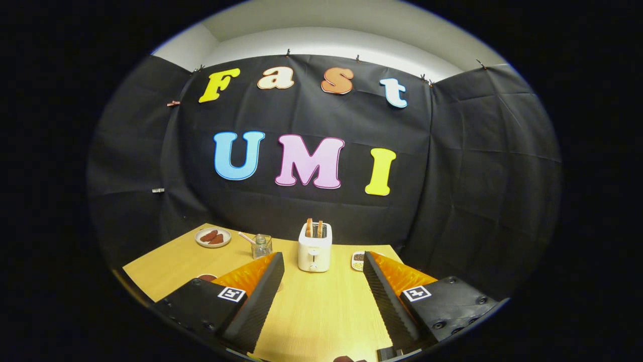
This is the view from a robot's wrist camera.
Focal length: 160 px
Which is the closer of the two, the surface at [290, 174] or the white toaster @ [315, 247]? The white toaster @ [315, 247].
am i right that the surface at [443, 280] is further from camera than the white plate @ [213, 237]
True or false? False.
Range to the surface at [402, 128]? 86.6 centimetres.
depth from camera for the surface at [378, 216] 91.6 centimetres.
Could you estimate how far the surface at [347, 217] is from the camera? 90.1 centimetres.
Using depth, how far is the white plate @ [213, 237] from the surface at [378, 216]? 92.9 centimetres.
